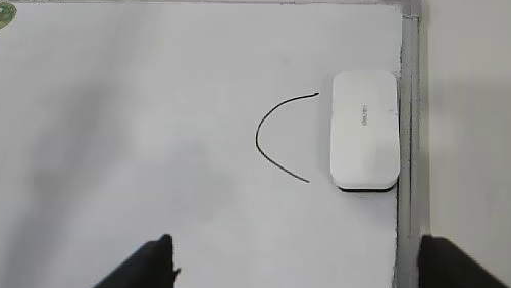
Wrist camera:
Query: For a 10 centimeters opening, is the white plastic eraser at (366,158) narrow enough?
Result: Yes.
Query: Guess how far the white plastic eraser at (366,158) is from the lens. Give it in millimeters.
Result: 439 millimeters.
